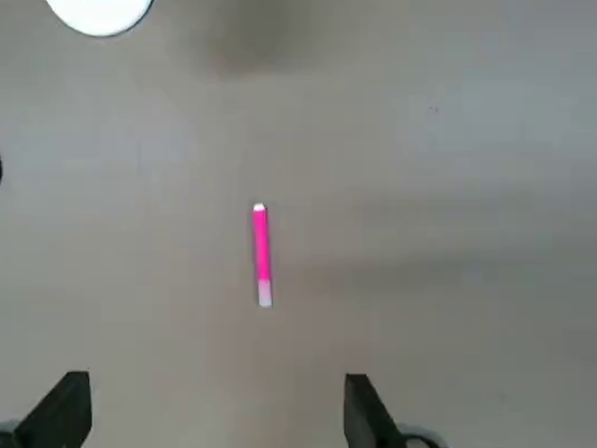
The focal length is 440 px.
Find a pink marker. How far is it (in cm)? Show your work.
Position in the image: (259, 219)
Edges: (259, 203), (266, 306)
Apparent size = √((266 − 259)² + (306 − 203)²) = 103 px
Actual size ≈ 13.5 cm
Depth = focal length × actual size ÷ apparent size = 440 × 13.5 ÷ 103 = 57.7 cm
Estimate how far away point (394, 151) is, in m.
0.542
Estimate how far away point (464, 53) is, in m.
0.522
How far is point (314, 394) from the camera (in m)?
0.595
